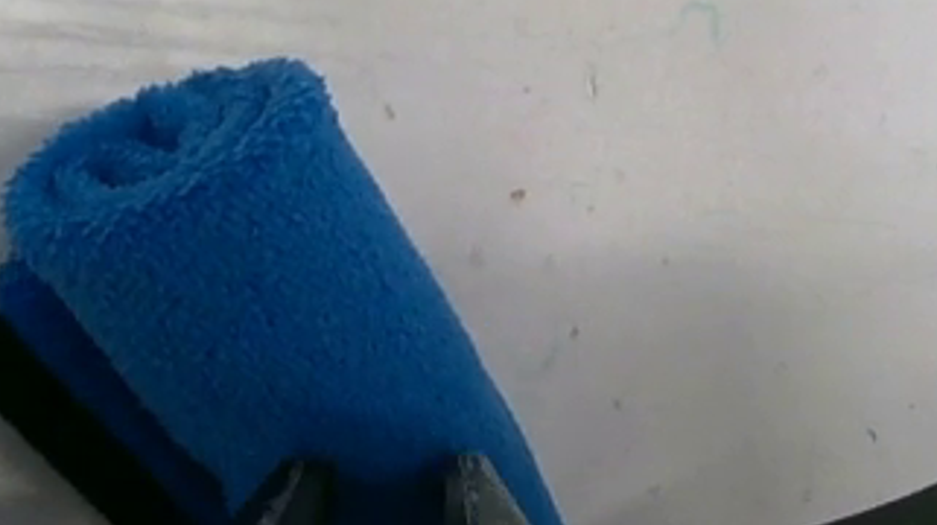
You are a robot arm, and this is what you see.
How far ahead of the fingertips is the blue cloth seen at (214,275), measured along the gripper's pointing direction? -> 0.5 cm
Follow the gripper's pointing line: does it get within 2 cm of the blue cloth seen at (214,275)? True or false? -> False
